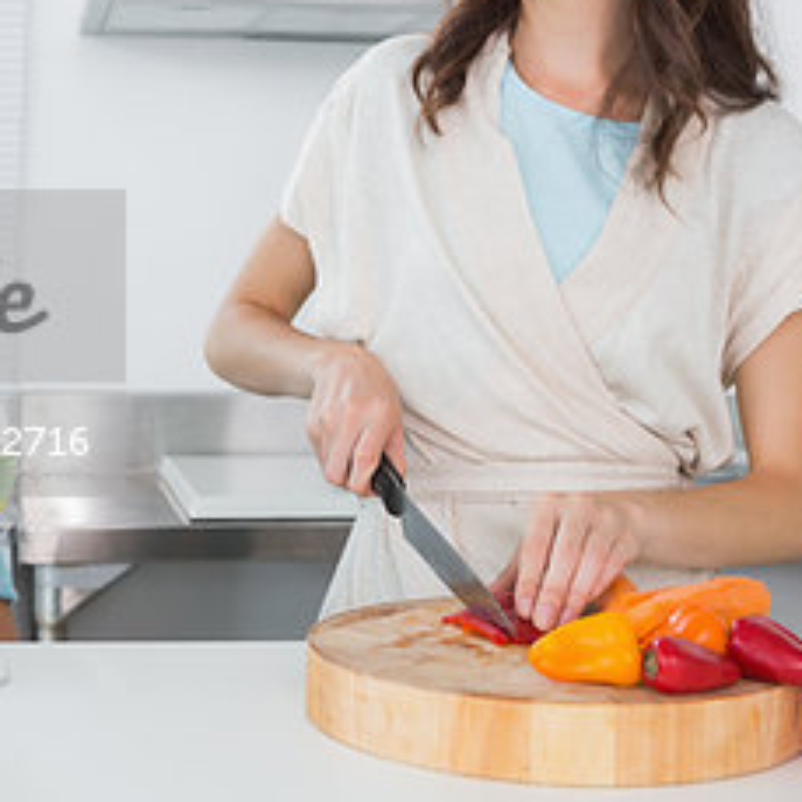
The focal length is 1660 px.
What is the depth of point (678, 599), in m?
1.109
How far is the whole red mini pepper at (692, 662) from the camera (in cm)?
103.0
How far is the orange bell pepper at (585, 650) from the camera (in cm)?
104.9
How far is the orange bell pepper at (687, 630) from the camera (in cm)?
107.3
